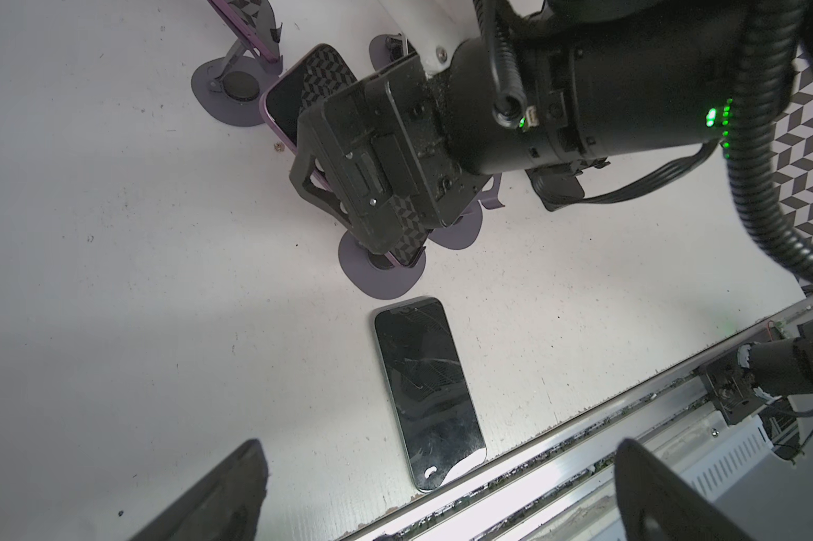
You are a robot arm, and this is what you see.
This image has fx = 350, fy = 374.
What's the phone at column 435, row 411's width? Roughly is fine. Answer in a sentence.
=> A grasp on the phone at column 435, row 411 requires a jaw opening of about 70 mm.
need distance the grey round-based stand at column 382, row 278 to the phone at column 435, row 411
Roughly is fine. Answer in a sentence.
=> distance from the grey round-based stand at column 382, row 278 to the phone at column 435, row 411 is roughly 123 mm
From the camera, how far is the grey round-based stand at column 382, row 278? Roughly is fine. Answer in a sentence.
=> The range from the camera to the grey round-based stand at column 382, row 278 is 343 mm.
